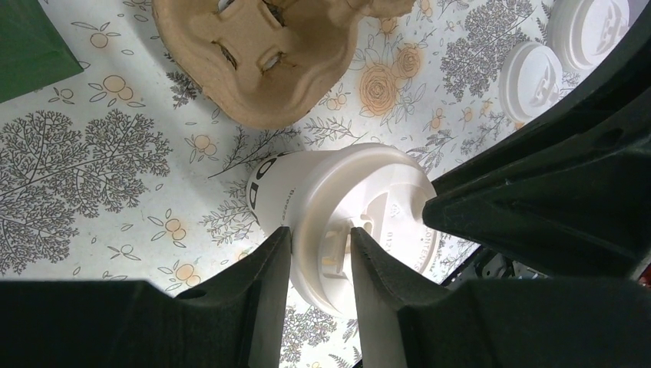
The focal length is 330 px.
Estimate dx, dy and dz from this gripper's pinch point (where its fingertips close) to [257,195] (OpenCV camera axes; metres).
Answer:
(-0.043, -0.014, 0.066)

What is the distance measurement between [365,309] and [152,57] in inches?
7.73

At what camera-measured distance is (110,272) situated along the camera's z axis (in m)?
0.214

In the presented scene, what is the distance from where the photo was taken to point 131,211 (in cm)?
21.3

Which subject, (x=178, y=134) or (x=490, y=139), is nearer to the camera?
(x=178, y=134)

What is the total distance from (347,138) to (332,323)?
0.578ft

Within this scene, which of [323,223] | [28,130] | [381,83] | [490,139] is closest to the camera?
[323,223]

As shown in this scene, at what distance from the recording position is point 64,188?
19.4 centimetres

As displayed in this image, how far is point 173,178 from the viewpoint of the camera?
0.222 m

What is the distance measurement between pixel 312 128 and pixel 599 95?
0.181 metres

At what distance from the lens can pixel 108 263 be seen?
21.3 cm

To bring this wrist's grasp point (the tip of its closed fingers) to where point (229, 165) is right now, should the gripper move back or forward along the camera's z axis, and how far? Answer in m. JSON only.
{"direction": "forward", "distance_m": 0.089}

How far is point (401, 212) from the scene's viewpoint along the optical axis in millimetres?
161

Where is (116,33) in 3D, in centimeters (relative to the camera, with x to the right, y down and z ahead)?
(-12.4, -9.1, 19.1)

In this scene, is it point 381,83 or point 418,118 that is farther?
point 418,118

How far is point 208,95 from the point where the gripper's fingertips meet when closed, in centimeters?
9.5

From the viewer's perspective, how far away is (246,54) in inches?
8.65

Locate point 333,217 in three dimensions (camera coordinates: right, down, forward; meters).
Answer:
(0.003, 0.013, 0.141)

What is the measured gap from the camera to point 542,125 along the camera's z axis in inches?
5.54

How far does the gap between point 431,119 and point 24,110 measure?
306 millimetres

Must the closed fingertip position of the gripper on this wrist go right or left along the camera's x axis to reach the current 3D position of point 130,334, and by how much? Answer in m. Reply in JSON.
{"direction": "left", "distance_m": 0.018}

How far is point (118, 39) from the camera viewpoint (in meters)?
0.192

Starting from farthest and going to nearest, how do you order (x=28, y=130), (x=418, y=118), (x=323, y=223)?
(x=418, y=118) > (x=28, y=130) > (x=323, y=223)

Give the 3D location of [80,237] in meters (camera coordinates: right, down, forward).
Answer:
(-0.153, 0.031, 0.203)

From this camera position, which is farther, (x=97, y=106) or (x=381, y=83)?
(x=381, y=83)

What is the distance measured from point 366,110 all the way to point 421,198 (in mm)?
142

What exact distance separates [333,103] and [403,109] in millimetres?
74
